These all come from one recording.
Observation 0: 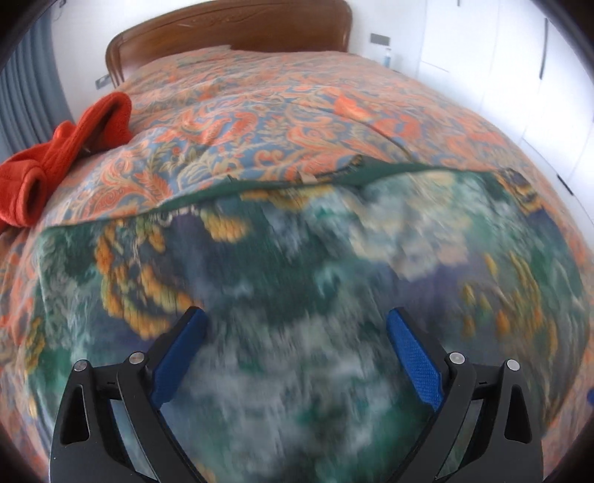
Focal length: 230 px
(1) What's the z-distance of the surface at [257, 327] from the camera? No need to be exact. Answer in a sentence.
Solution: Its depth is about 105 millimeters.
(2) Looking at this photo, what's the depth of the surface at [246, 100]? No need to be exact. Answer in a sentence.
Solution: It's about 372 millimeters away.
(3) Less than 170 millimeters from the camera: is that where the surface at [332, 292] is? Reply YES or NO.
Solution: YES.
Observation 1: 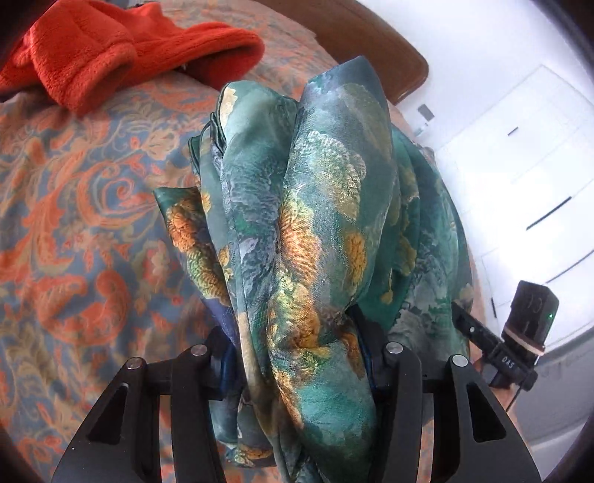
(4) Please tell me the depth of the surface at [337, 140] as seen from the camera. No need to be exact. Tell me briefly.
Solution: Somewhere near 72 millimeters.
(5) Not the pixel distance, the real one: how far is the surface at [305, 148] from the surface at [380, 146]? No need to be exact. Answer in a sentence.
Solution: It's about 30 millimeters.
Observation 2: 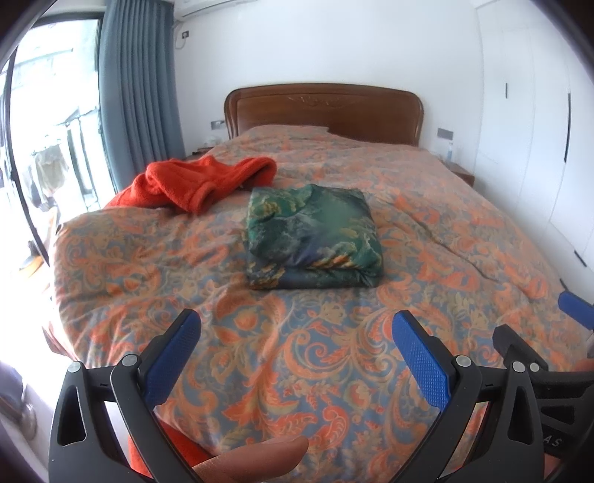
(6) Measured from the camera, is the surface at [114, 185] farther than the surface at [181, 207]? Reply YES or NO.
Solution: YES.
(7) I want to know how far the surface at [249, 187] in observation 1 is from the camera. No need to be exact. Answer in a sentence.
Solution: The surface at [249, 187] in observation 1 sits about 88 millimeters away.
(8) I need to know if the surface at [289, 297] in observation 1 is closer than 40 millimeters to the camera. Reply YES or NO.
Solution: NO.
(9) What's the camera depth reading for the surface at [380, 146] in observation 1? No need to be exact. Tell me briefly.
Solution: Roughly 79 millimeters from the viewpoint.
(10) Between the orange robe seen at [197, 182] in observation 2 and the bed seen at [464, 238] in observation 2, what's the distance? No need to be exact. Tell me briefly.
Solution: Looks like 863 millimeters.
